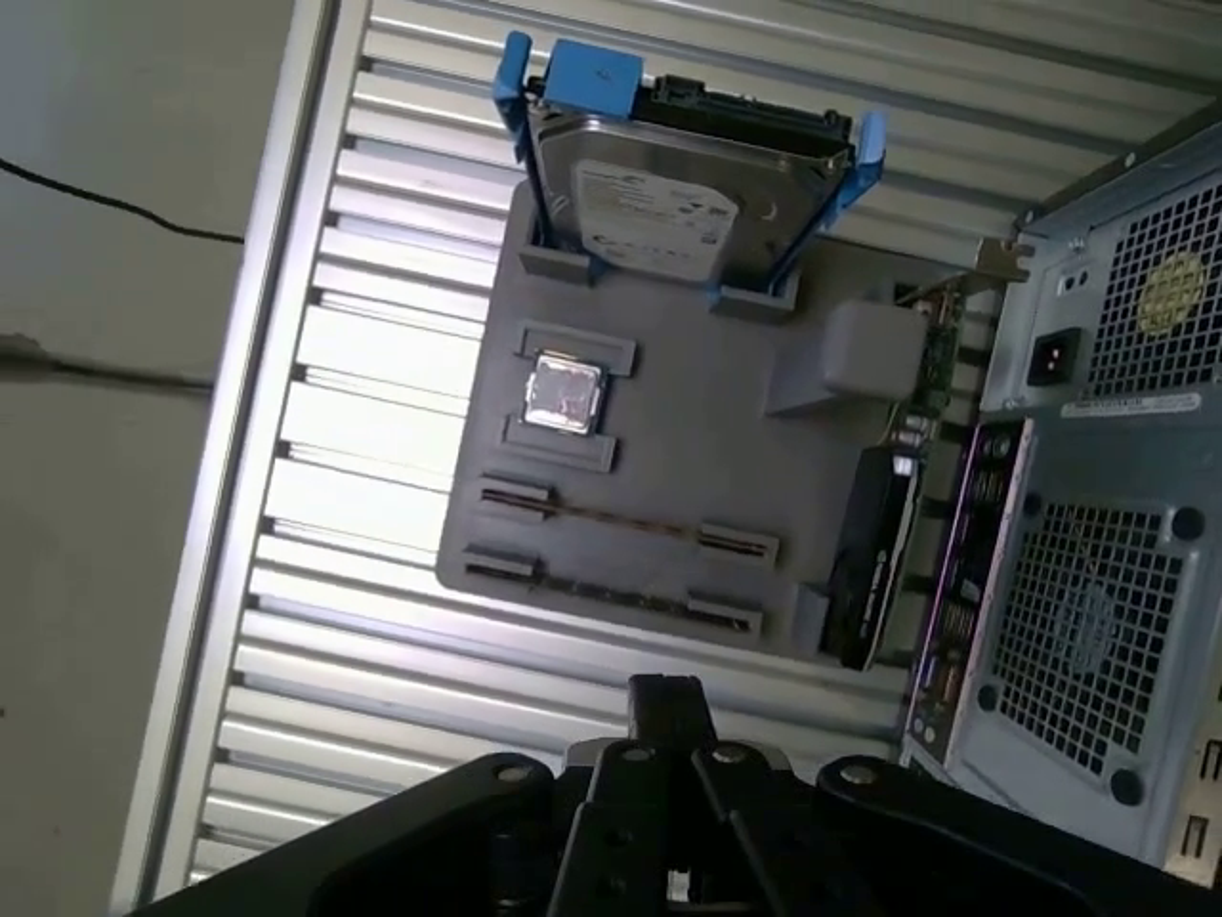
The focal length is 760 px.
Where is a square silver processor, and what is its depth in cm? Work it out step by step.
Position in the image: (562, 386)
Edges: (528, 385), (600, 401)
Apparent size = √((600 - 528)² + (401 - 385)²) = 74 px
Physical size ≈ 3.5 cm
Depth = focal length × physical size / apparent size = 760 × 3.5 / 74 = 35.9 cm
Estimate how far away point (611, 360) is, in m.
0.36
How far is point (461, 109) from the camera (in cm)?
37.7
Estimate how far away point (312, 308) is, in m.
0.38
